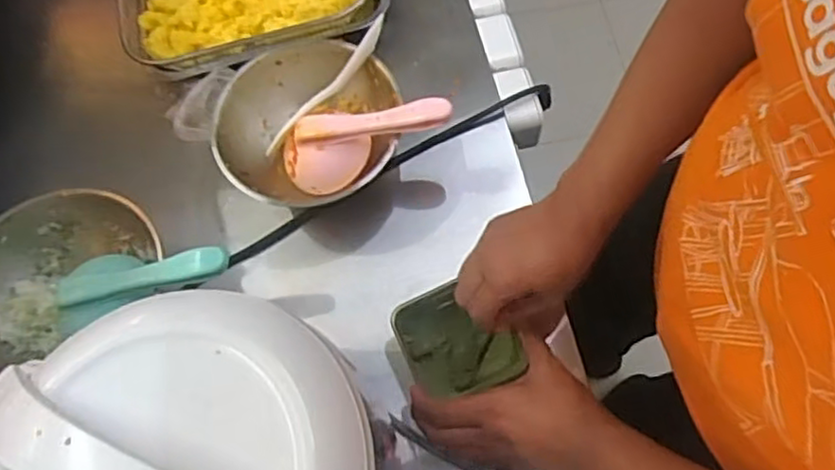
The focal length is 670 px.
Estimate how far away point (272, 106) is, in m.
0.69
